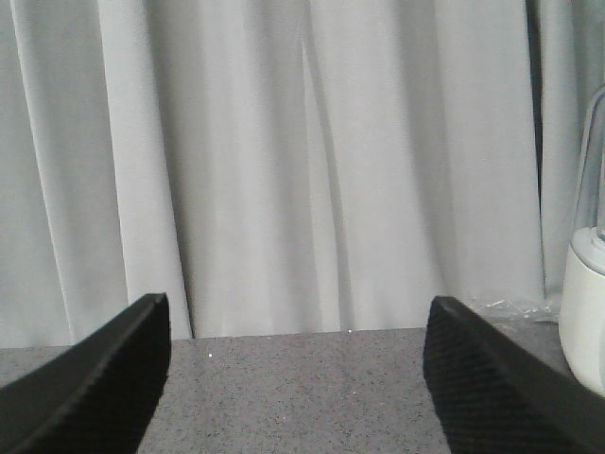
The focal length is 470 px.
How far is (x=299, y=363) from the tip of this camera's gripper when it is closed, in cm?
57.9

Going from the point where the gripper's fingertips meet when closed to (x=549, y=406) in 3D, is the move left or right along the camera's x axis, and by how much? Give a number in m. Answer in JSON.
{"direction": "right", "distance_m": 0.037}

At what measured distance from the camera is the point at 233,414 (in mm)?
573

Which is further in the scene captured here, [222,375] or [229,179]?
[229,179]

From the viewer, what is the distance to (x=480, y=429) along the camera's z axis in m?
0.09

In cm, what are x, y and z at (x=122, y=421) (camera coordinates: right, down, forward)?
(-3.4, 4.0, 9.0)

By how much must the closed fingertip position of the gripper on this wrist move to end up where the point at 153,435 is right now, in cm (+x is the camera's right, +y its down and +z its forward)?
(-17.1, 22.9, 42.7)

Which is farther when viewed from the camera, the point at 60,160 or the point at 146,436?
the point at 60,160

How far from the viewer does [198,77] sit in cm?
68.0

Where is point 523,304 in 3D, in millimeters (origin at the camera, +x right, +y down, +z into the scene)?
(348, 145, 742)

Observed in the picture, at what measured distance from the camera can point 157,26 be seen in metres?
0.65

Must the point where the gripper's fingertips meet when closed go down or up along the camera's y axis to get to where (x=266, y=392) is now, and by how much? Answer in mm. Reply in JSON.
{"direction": "down", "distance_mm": 204}

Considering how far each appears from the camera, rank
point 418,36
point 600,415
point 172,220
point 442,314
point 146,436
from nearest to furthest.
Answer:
point 600,415, point 442,314, point 146,436, point 418,36, point 172,220

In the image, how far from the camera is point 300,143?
69.6 cm

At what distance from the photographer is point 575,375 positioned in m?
0.57

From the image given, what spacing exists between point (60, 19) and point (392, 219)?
548 mm

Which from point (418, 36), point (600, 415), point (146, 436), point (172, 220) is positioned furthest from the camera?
point (172, 220)

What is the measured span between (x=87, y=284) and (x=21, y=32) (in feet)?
1.21

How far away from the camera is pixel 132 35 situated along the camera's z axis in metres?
0.63

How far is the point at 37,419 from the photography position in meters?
0.06

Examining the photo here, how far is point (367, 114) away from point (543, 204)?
29.2cm

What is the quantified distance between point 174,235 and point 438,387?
632mm

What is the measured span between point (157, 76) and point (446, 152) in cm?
43.5

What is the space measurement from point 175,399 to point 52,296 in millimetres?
297

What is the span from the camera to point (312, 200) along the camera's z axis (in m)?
0.72

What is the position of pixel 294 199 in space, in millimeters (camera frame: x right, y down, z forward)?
(-11, -20, 710)

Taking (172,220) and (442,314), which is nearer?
(442,314)
